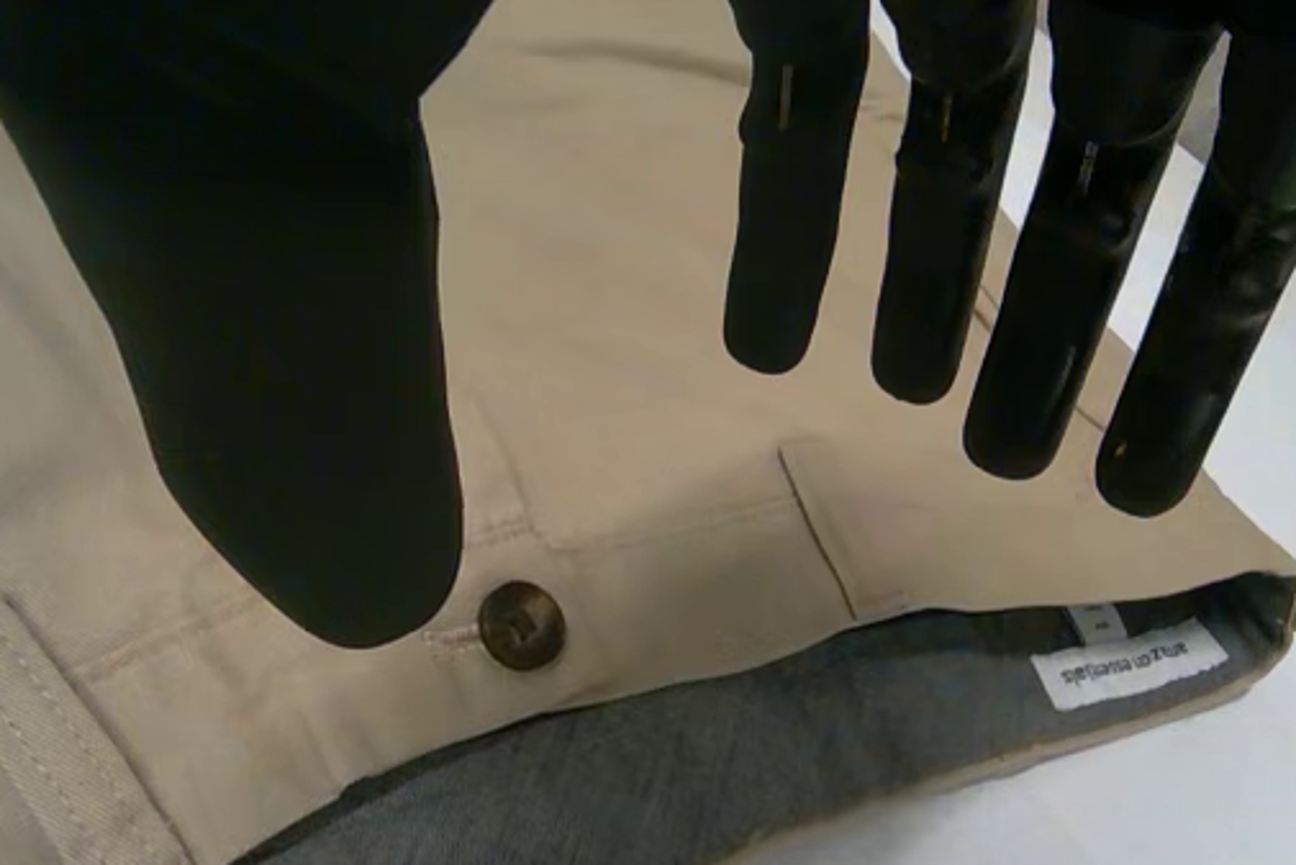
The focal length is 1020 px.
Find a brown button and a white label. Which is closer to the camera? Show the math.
Brown button: pixel (519, 625), depth ≈ 19.4 cm
White label: pixel (1138, 663), depth ≈ 28.1 cm
Compare the depths: 19.4 < 28.1
Closer to the camera: brown button
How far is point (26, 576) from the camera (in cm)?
15.7
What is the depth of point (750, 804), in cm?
20.2
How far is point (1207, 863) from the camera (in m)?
0.25
